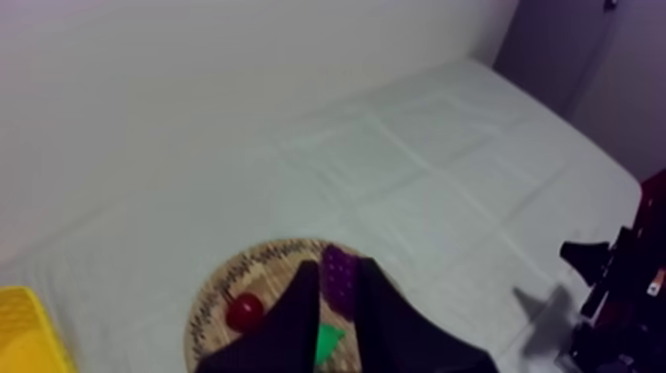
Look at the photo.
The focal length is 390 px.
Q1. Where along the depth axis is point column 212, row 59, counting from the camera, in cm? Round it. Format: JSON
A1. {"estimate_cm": 57}

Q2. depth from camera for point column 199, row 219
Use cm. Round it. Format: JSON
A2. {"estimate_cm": 62}

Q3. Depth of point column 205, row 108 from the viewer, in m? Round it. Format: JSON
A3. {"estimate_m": 0.63}

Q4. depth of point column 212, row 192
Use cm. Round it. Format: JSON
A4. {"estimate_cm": 66}

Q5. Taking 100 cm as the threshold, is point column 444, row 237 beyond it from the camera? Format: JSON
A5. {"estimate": false}

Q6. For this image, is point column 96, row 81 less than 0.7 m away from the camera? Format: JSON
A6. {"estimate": true}

